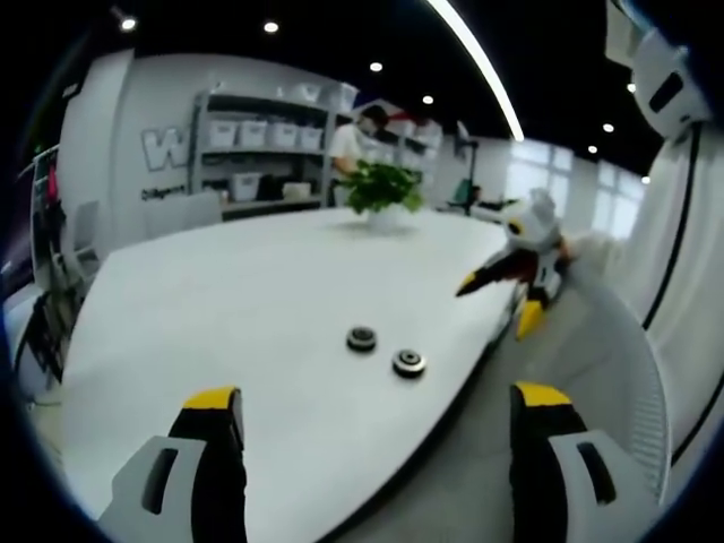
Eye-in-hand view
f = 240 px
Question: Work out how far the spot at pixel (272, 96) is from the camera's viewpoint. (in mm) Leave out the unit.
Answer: 1670

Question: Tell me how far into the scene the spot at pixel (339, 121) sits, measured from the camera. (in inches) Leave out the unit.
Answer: 100.8

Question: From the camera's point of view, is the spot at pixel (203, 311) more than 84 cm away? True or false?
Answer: False.

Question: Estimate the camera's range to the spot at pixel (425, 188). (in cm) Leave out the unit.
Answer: 446.6

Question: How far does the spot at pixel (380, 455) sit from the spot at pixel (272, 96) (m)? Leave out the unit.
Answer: 2.605

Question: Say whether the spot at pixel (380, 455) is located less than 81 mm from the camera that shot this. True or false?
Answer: False.

